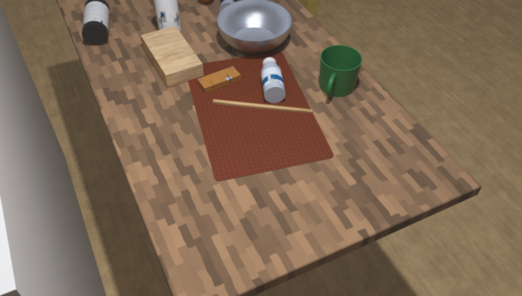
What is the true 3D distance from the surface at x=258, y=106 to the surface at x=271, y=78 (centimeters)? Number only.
6.6
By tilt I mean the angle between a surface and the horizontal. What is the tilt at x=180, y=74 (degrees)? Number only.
89
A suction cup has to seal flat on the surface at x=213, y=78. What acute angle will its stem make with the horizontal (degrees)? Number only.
90
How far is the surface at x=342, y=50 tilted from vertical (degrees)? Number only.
3
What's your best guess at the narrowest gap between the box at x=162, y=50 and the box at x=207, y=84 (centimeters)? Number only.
1.8
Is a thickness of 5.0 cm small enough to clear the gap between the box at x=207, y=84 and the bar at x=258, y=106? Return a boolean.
False
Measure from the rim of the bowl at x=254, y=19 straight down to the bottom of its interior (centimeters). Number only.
5.7
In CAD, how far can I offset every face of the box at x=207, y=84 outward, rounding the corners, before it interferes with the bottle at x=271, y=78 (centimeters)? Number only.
4.4
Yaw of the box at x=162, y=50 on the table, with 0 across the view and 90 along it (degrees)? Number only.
62
